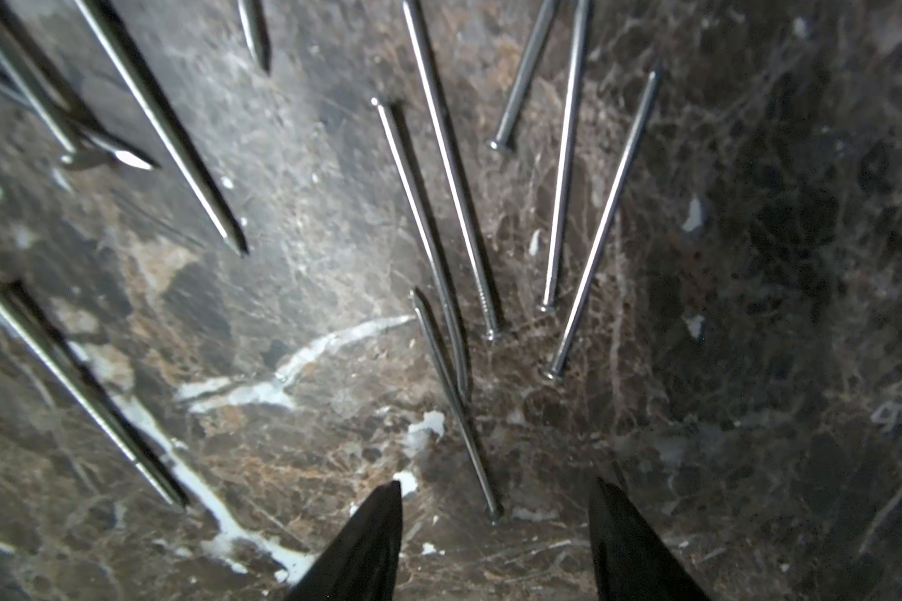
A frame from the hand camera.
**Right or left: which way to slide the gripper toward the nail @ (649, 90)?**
right

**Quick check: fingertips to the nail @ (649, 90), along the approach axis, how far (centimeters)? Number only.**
2.4

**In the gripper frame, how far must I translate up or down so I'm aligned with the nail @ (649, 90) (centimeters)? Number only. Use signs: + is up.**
9.2

